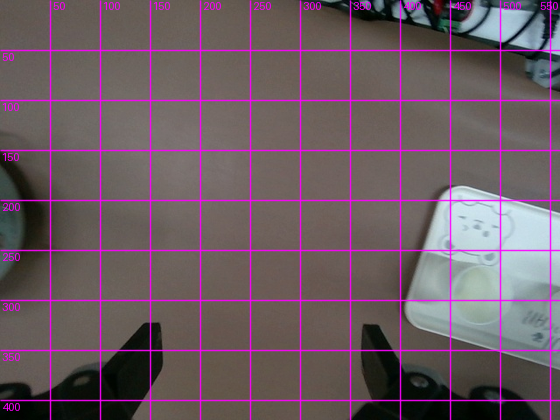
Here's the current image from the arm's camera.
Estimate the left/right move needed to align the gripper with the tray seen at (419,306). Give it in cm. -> right: 21.4
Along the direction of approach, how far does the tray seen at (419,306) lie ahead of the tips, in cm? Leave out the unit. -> 33.1
